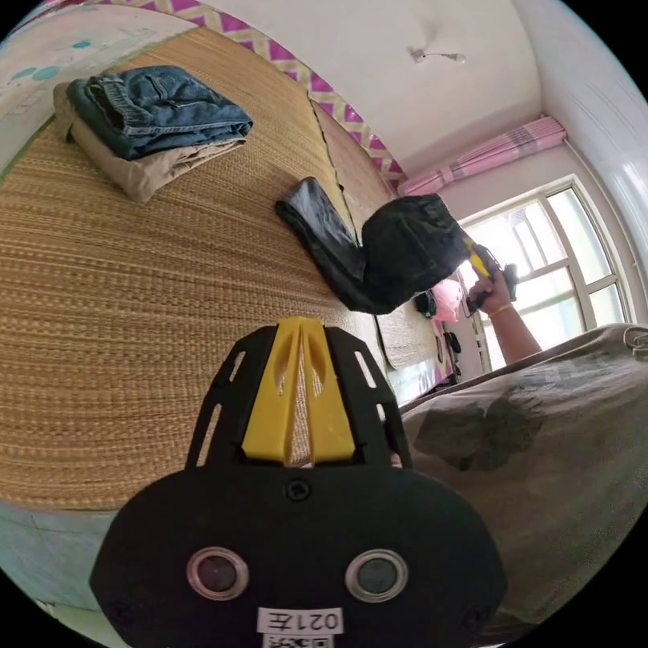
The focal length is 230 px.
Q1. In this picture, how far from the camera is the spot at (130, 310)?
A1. 8.9 inches.

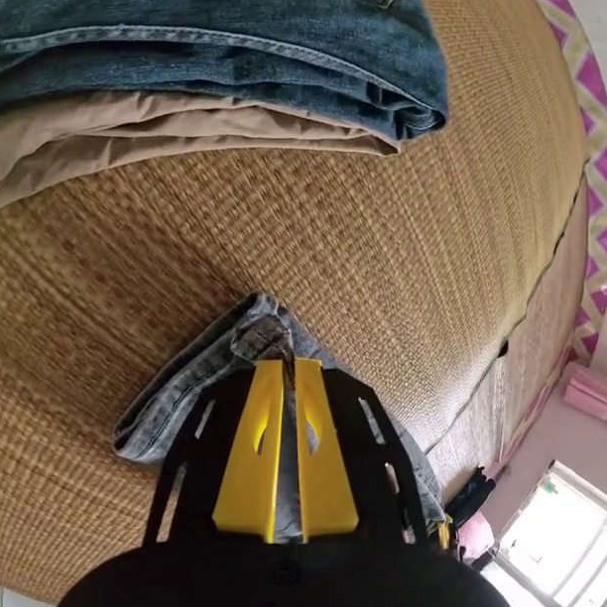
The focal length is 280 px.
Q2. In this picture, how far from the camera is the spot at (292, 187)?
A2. 8.7 inches.

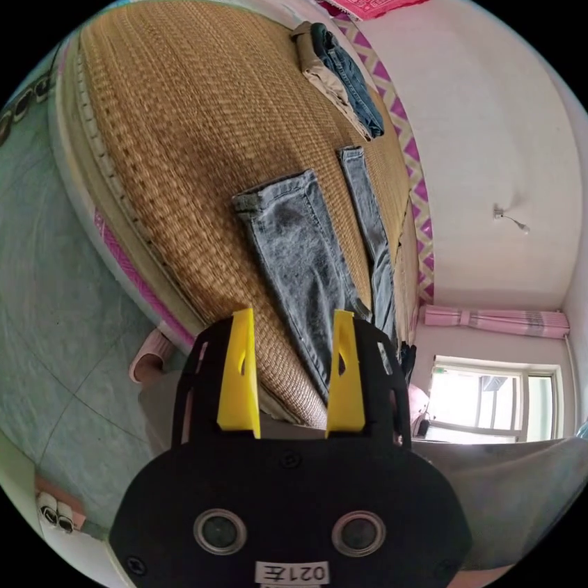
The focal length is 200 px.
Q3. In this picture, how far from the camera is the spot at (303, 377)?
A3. 10.7 inches.

